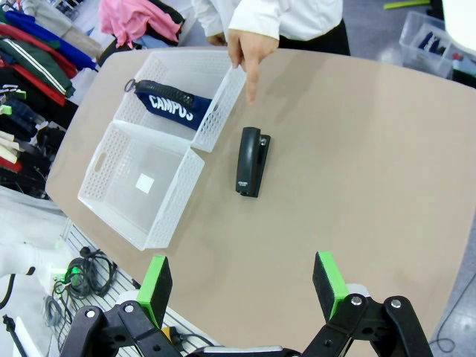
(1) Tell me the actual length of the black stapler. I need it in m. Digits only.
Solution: 0.115
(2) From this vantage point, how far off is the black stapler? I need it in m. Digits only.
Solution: 0.448
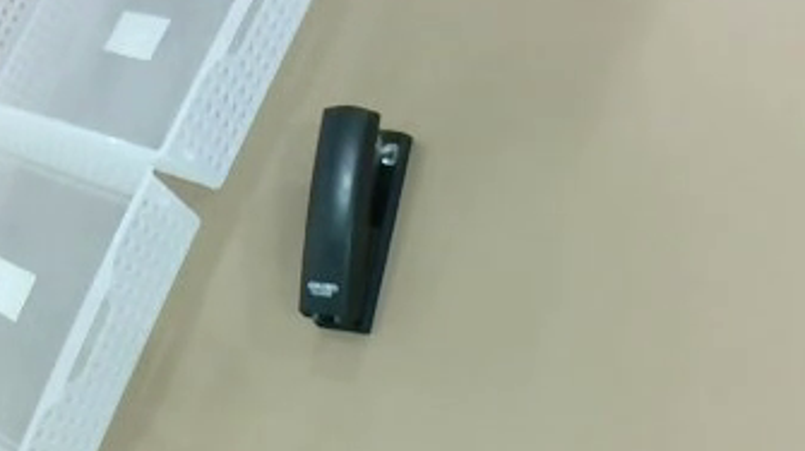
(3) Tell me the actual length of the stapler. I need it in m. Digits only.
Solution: 0.114
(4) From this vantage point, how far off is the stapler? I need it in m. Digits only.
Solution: 0.447
